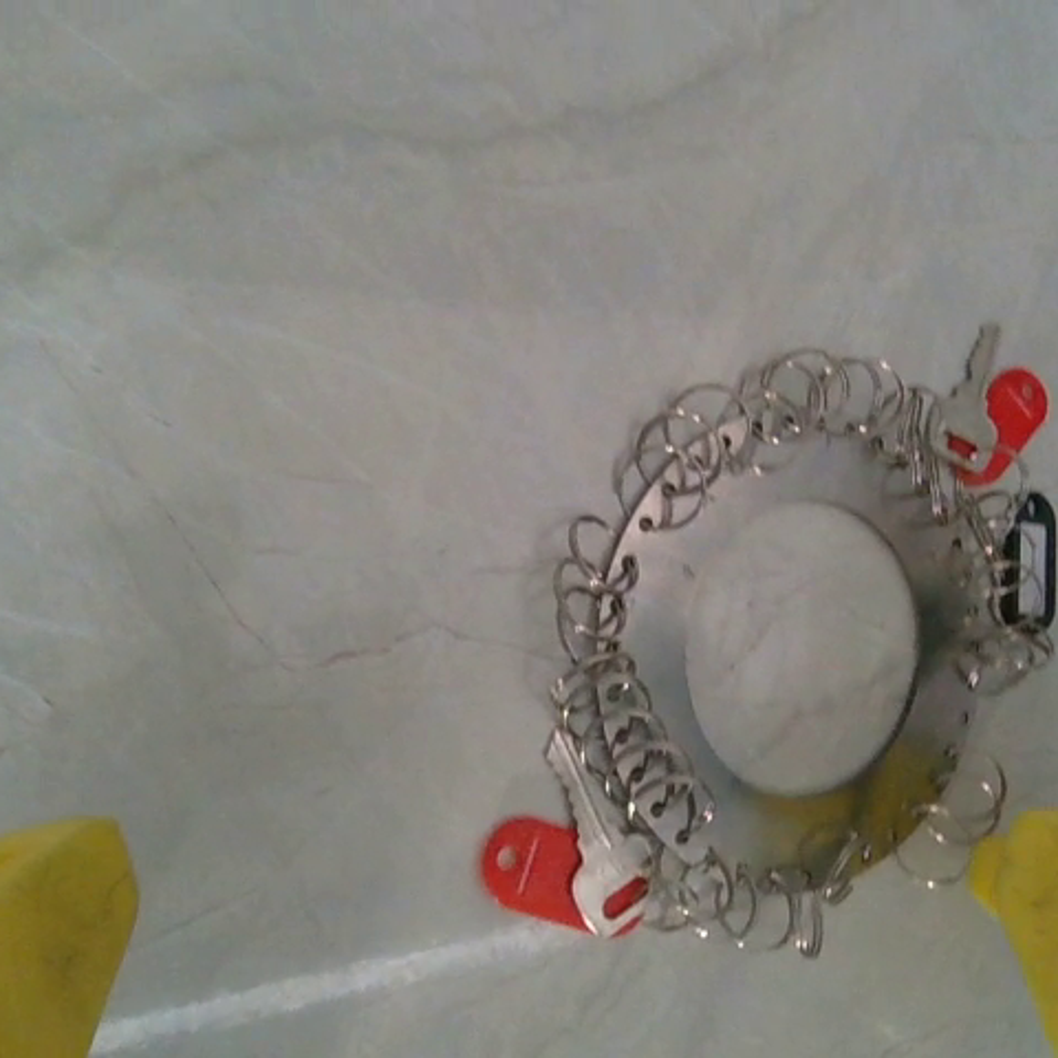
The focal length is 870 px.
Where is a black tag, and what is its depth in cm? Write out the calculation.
Pixel: (1034, 563)
Edge pixels: (1028, 497), (1028, 620)
Size in the image = 620 − 497 = 123 px
Real size ≈ 4.2 cm
Distance = focal length × real size ÷ size in the image = 870 × 4.2 ÷ 123 = 29.7 cm
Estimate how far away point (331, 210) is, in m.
0.20
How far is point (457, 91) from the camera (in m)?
0.21
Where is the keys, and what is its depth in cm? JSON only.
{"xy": [605, 856], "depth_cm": 22.5}
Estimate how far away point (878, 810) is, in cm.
26.2
